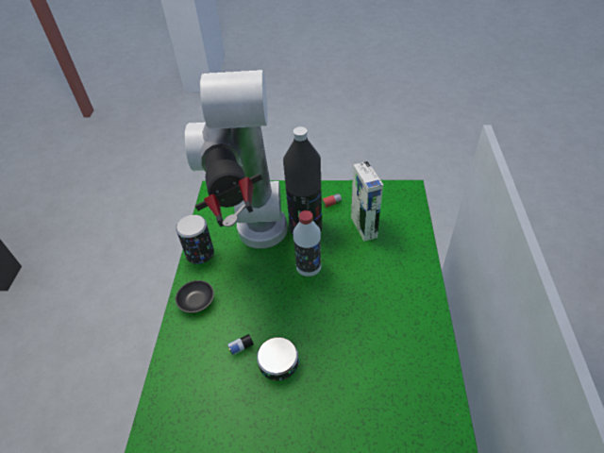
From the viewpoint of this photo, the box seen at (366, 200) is 43.1 inches away.
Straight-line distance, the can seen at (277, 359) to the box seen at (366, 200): 16.4 inches.
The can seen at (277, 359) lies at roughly 37.3 inches from the camera.
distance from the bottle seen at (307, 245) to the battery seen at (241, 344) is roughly 10.2 inches
